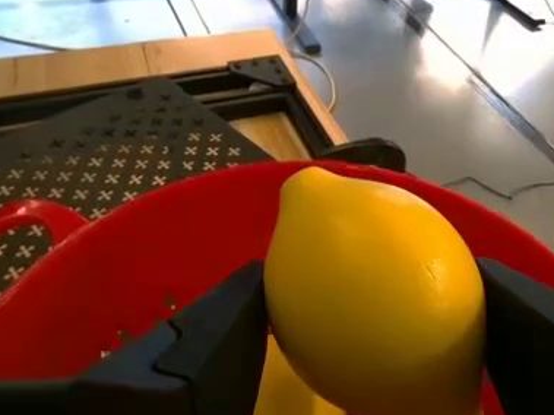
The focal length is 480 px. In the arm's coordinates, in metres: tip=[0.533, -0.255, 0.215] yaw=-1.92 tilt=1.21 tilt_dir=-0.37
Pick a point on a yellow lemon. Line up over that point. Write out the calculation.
Yellow lemon: pixel (376, 295)
Spot straight below the gripper: (379, 276)
Gap right in the image ≈ -0.004 m
Gap up in the image ≈ -0.021 m
Image right, in the arm's axes = (cos(yaw), sin(yaw)) = (cos(-1.92), sin(-1.92)) = (-0.342, -0.940)
Image up, in the arm's axes = (-sin(yaw), cos(yaw)) = (0.940, -0.342)
Move = gap right · image right + gap up · image up = -0.004 · (-0.342, -0.940) + (-0.021) · (0.940, -0.342) = (-0.018, 0.011) m
New position = tip + move = (0.533, -0.255) + (-0.018, 0.011) = (0.515, -0.244) m
Distance to move = √((-0.018)² + 0.011²) = 0.021 m
Lined up before moving (within 0.02 m)? 0.021 ≥ 0.02, so no
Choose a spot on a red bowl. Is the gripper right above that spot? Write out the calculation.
Red bowl: pixel (75, 295)
Spot straight below the gripper: (379, 276)
Gap right in the image ≈ -0.074 m
Gap up in the image ≈ 0.002 m
Image right, in the arm's axes = (cos(yaw), sin(yaw)) = (cos(-1.92), sin(-1.92)) = (-0.342, -0.940)
Image up, in the arm's axes = (-sin(yaw), cos(yaw)) = (0.940, -0.342)
Move = gap right · image right + gap up · image up = -0.074 · (-0.342, -0.940) + 0.002 · (0.940, -0.342) = (0.027, 0.069) m
New position = tip + move = (0.533, -0.255) + (0.027, 0.069) = (0.560, -0.186) m
Distance to move = √(0.027² + 0.069²) = 0.074 m
Lined up (within 0.02 m)? 0.074 ≥ 0.02, so no
